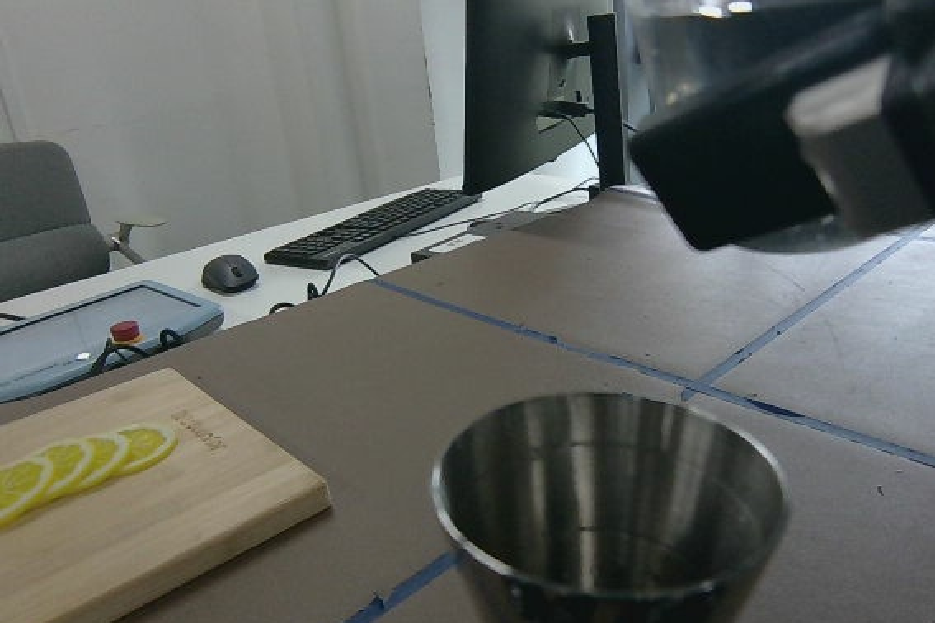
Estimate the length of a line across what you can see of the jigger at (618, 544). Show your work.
Actual size ≈ 4.6 cm
Endpoints: (454, 544), (775, 544)
Apparent size = 775 − 454 = 321 px
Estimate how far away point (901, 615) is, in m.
0.33
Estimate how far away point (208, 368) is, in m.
0.63
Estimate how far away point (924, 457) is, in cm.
43.3
